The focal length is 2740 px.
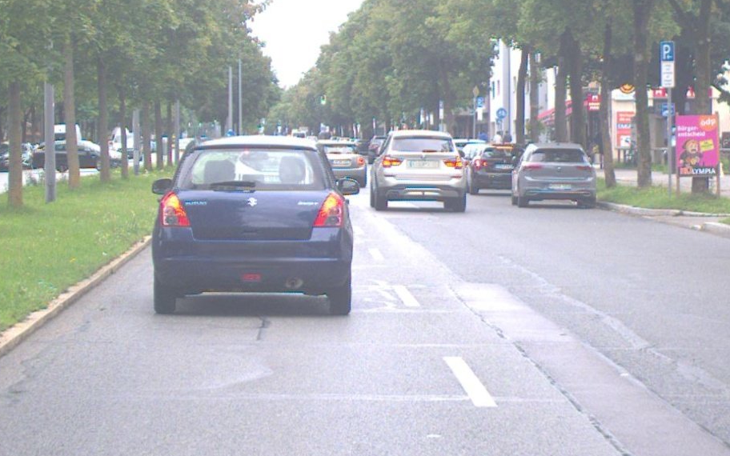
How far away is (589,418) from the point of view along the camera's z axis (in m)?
14.9

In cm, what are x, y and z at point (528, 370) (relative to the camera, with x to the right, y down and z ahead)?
(107, 92, 1799)

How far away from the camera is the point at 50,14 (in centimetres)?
3574

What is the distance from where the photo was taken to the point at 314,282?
862 inches

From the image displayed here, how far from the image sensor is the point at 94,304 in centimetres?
2383

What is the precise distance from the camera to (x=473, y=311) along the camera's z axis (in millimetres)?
24074

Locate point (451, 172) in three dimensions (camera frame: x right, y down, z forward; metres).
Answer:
(1.72, -1.11, 55.09)

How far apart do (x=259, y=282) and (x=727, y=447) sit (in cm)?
850

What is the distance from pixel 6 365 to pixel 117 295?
8.72 metres

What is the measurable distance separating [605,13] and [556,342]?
5120 centimetres

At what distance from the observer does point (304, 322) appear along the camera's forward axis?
22.2 m

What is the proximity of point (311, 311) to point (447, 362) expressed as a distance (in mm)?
5510

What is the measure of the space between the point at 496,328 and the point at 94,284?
4938mm

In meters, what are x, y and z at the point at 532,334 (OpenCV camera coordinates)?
(1.28, 0.81, 20.96)

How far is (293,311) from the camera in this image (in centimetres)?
2380

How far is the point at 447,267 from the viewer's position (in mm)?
31404

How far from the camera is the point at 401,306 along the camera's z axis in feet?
79.8
